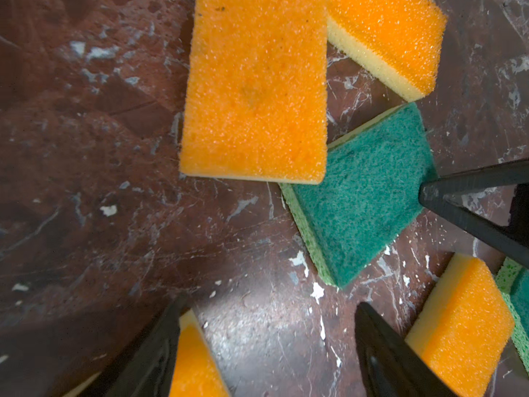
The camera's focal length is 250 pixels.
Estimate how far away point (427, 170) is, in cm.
18.0
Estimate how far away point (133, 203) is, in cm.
12.1
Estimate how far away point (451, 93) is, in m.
0.234
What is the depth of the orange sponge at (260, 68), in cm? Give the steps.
True size ≈ 6.9 cm
Edges: (190, 66), (325, 71)
Apparent size = sqrt((325 - 190)^2 + (71 - 66)^2) = 135 px
Depth = focal length * true size / apparent size = 250 * 6.9 / 135 = 12.8 cm
